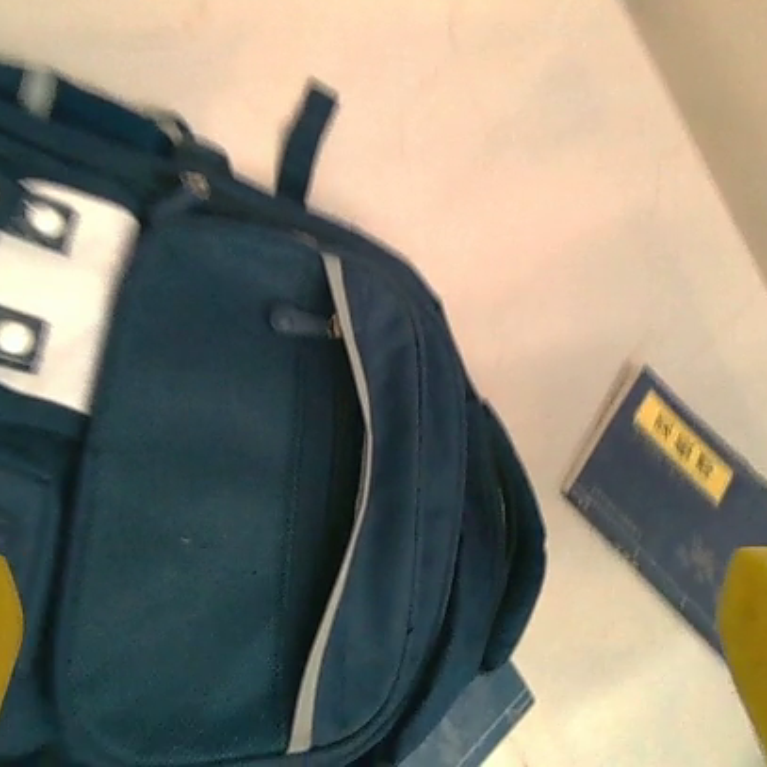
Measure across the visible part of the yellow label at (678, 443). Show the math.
Real span ≈ 8.9 cm
Edge pixels: (641, 406), (724, 488)
Span in the image = √((724 - 641)² + (488 - 406)²) = 117 px
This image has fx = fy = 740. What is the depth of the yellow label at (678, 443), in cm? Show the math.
Depth = focal length · real span / span in the image = 740 · 8.9 / 117 = 56.3 cm
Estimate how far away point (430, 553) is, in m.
0.36
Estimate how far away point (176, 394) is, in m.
0.33
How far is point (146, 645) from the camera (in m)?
0.29
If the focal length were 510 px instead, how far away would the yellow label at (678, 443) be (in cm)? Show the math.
Depth = focal length · real span / span in the image = 510 · 8.9 / 117 = 38.8 cm
